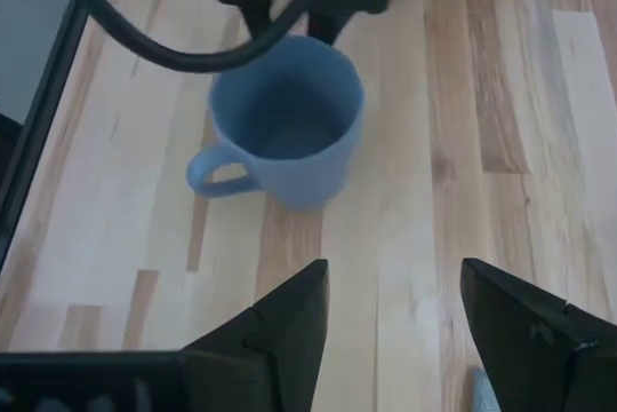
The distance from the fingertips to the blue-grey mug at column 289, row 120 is 21.0 centimetres.
